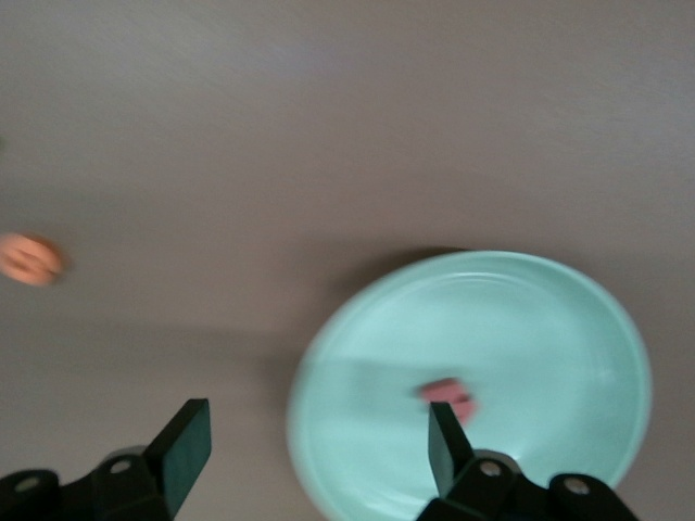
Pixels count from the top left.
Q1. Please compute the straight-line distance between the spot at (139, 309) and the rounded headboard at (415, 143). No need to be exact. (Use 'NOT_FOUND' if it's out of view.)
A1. NOT_FOUND

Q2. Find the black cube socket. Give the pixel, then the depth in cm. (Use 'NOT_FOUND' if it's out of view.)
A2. NOT_FOUND

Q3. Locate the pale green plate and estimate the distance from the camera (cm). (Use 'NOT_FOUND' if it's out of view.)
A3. (542, 314), 24 centimeters

